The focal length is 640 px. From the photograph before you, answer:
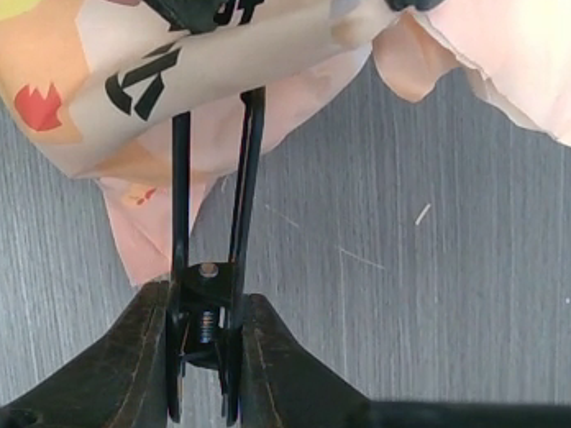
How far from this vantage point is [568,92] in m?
0.128

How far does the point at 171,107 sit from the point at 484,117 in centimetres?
25.7

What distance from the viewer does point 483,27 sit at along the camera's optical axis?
11.5 centimetres

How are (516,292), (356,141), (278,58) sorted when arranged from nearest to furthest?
(278,58) → (356,141) → (516,292)

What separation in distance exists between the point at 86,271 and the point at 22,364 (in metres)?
0.054

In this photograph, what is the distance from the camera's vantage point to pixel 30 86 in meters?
0.149

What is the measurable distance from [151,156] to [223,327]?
50 mm

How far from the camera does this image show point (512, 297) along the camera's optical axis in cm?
36.4

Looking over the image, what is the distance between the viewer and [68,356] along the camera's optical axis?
297mm

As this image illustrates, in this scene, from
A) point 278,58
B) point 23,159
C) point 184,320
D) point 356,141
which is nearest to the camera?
point 278,58

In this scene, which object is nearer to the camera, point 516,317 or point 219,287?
point 219,287

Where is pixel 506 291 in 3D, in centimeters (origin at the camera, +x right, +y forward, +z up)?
(11.9, 36.2, -4.2)

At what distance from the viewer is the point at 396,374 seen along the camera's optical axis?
1.151 ft

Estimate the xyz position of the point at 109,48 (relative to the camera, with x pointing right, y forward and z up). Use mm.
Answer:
(-41, 145, 38)

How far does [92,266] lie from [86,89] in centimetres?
17.3

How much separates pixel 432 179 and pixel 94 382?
0.275 metres

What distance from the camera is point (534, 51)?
12.1 centimetres

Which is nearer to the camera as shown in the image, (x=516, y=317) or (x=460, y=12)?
(x=460, y=12)

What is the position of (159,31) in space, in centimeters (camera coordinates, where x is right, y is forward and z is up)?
(-2.8, 14.3, 4.1)

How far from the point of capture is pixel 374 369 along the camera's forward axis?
13.64 inches

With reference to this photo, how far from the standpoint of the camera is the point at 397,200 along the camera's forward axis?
33.5 centimetres

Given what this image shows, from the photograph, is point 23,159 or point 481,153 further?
point 481,153

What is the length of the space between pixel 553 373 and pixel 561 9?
305 mm
